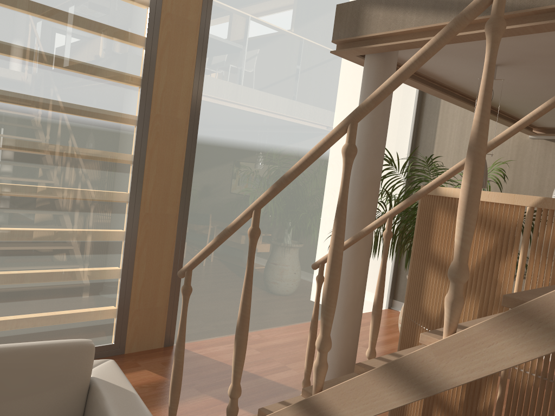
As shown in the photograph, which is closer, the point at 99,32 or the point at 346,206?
the point at 346,206

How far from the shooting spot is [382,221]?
8.33ft

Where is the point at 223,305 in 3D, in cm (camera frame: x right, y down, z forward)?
(-52, 93, 458)

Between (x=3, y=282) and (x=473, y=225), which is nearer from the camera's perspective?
(x=473, y=225)

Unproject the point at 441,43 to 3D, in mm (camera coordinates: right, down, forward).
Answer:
(458, -458, 1338)

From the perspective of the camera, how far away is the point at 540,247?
2122 mm

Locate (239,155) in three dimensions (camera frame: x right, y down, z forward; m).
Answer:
(-0.36, -0.49, 4.48)

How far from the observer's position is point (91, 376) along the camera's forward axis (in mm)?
2200

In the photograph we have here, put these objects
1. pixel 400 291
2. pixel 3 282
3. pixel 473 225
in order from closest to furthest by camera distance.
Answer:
pixel 473 225 → pixel 3 282 → pixel 400 291

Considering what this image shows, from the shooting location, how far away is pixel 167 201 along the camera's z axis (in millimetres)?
4005

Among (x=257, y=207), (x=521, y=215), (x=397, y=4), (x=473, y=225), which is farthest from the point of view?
(x=397, y=4)

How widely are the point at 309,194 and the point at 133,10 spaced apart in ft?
8.25

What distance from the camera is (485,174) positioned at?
311cm

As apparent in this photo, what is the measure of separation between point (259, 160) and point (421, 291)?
239 cm

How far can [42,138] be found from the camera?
3287 mm

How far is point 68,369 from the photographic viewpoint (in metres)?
2.09

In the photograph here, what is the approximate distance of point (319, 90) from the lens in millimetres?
5092

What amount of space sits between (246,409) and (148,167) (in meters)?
1.97

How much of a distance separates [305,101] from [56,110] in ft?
8.17

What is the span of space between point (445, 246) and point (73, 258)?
8.51 feet

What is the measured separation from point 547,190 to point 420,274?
337cm

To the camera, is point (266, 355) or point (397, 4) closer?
point (397, 4)

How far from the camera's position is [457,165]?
2252 millimetres
